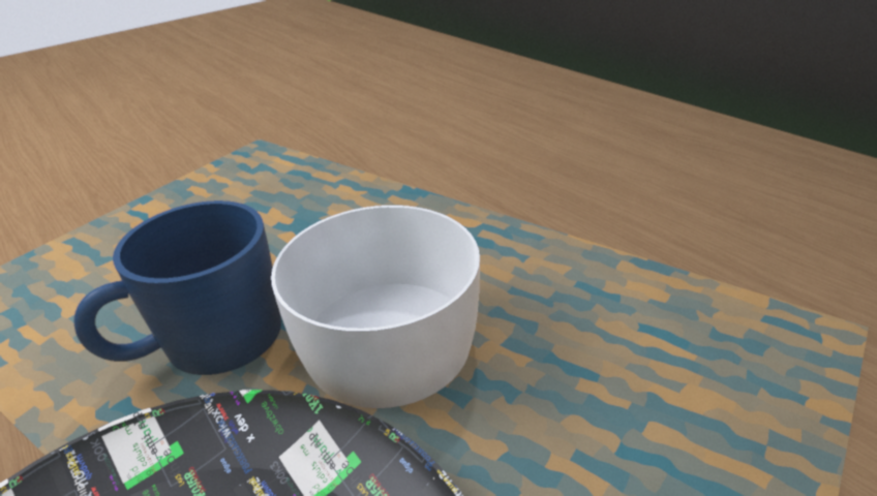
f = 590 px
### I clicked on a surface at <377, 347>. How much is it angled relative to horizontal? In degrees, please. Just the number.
89

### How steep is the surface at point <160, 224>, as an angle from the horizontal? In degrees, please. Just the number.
89

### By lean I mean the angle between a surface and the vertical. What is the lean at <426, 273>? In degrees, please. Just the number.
9

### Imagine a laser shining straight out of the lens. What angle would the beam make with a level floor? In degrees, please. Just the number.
35

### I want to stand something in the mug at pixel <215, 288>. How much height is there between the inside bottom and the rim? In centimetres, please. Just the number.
6.9

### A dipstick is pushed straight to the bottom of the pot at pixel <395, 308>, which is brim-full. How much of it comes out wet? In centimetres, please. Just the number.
5.7

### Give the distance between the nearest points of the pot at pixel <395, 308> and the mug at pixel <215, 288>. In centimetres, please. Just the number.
1.0

